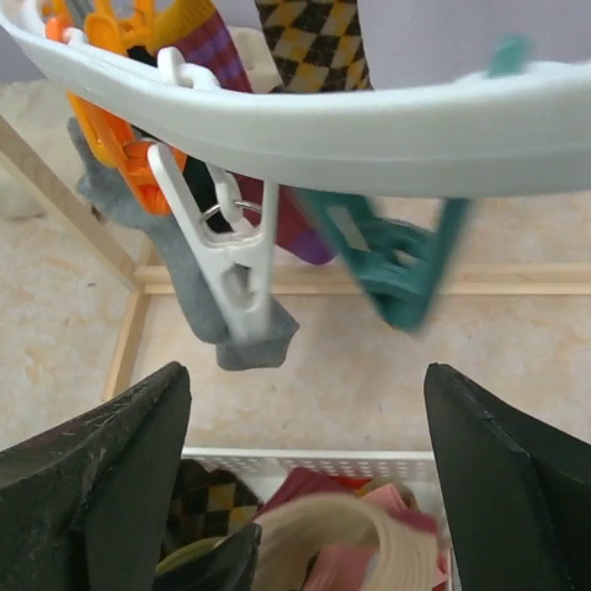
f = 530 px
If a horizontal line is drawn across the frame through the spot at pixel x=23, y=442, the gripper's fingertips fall above it.
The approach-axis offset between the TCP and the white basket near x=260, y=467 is 103 mm.
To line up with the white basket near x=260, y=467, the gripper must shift left.
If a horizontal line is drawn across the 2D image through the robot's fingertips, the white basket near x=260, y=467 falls below it.
